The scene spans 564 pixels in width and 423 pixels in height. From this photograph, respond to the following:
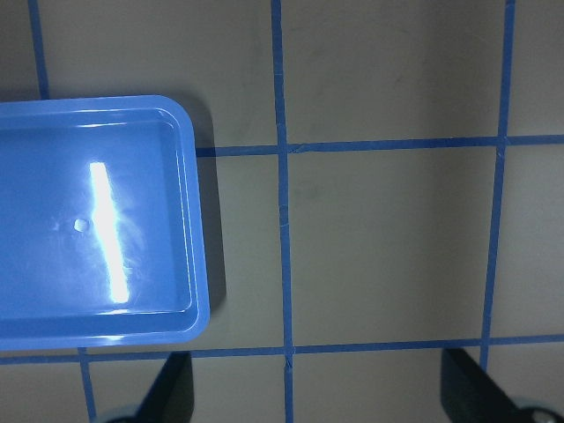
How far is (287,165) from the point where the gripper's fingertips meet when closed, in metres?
0.303

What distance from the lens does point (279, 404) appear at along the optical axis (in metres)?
0.509

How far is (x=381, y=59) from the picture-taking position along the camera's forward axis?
421mm

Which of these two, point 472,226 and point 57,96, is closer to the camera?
point 57,96

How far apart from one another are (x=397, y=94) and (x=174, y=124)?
0.232 m

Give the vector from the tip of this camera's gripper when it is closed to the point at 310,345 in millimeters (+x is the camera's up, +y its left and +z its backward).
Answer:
(-103, -20, -331)

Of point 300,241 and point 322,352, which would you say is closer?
point 300,241

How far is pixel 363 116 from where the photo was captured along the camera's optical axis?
1.420 ft

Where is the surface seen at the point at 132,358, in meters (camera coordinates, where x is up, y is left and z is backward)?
(-0.176, 0.181, -0.491)

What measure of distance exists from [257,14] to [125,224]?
0.262 metres

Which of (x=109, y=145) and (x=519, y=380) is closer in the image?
(x=109, y=145)

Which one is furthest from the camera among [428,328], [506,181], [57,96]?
[428,328]

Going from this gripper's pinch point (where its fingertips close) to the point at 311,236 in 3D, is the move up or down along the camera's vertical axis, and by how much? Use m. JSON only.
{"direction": "up", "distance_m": 0.029}

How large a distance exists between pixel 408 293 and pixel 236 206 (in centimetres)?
22.3

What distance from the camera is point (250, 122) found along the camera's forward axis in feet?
1.419

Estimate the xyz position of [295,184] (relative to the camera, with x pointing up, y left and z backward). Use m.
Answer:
(0.029, -0.013, -0.448)

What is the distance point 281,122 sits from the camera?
0.433 metres

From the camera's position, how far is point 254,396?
0.505 meters

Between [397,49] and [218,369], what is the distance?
1.360ft

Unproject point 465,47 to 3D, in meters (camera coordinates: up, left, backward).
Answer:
(0.169, -0.186, -0.419)

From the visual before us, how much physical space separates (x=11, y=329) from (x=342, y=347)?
0.384 m

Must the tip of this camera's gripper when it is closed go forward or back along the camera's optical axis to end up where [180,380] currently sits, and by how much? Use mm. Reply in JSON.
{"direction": "back", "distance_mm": 30}

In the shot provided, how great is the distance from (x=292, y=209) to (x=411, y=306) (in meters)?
0.183

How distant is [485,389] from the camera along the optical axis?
115 mm

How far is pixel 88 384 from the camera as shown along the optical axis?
0.498m

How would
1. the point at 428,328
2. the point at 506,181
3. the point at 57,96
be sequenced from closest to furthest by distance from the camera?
the point at 57,96
the point at 506,181
the point at 428,328

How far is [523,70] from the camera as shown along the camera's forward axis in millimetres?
425
